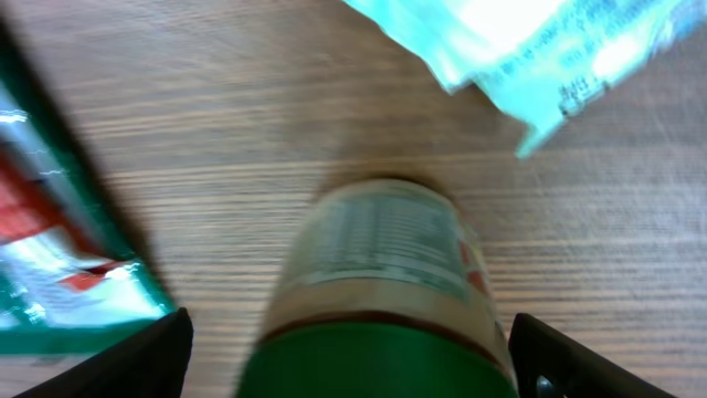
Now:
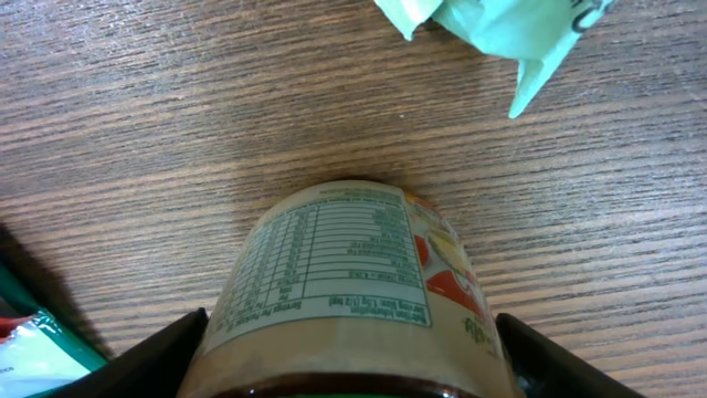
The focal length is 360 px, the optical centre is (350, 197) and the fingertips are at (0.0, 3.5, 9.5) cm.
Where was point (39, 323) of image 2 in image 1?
[131, 267]
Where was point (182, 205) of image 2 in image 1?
[252, 190]
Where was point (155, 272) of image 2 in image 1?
[221, 240]
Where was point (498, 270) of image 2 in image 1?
[500, 270]
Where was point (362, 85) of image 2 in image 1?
[407, 116]
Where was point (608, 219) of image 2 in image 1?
[596, 240]
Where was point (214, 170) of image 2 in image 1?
[283, 167]
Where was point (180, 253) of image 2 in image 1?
[243, 228]
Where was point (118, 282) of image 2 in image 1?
[192, 244]
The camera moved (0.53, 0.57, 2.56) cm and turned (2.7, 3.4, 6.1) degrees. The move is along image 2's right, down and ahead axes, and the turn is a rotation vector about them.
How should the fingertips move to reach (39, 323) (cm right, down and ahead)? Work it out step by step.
Same point in image 1: (131, 267)
Lens distortion: small
Without the rotation = (131, 267) rotated by (-2.7, -3.4, -6.1) degrees = (108, 313)
Shift in x = 108 - 39 = 69 px
Pixels from centre = 108 - 350 = -242 px
Depth = (focal length * move right - pixels from centre * move ahead) / shift = (360 * 0.53 - (-242) * 2.56) / 69 = (190.8 - (-619.52)) / 69 = 810.32 / 69 = 11.7 cm
Right of the camera = (x - centre x) * depth / focal length = (39 - 350) * 11.7 / 360 = -10.1 cm
Down from the camera = (y - centre y) * depth / focal length = (323 - 197) * 11.7 / 360 = 4.1 cm
From the fingertips = (right, down, depth) - fingertips = (-10.1, 4.1, 11.7) - (0.0, 3.5, 9.5) = (-10.1, 0.6, 2.2) cm
Would the fingertips close on that exact spot? no
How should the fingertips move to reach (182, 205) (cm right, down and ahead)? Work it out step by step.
Same point in image 1: (252, 190)
Lens distortion: small
Without the rotation = (252, 190) rotated by (-2.7, -3.4, -6.1) degrees = (229, 219)
Shift in x = 229 - 182 = 47 px
Pixels from centre = 229 - 350 = -121 px
Depth = (focal length * move right - pixels from centre * move ahead) / shift = (360 * 0.53 - (-121) * 2.56) / 47 = (190.8 - (-309.76)) / 47 = 500.56 / 47 = 10.7 cm
Right of the camera = (x - centre x) * depth / focal length = (182 - 350) * 10.7 / 360 = -5.0 cm
Down from the camera = (y - centre y) * depth / focal length = (205 - 197) * 10.7 / 360 = 0.2 cm
From the fingertips = (right, down, depth) - fingertips = (-5.0, 0.2, 10.7) - (0.0, 3.5, 9.5) = (-5.0, -3.3, 1.2) cm
Would the fingertips close on that exact spot? no
